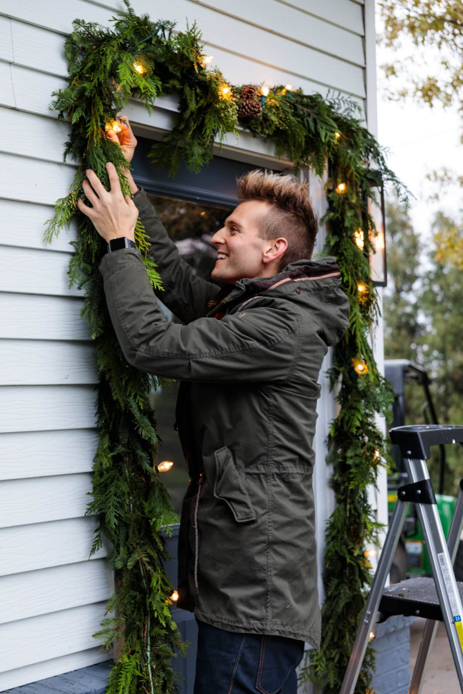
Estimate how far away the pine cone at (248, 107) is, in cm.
267.6
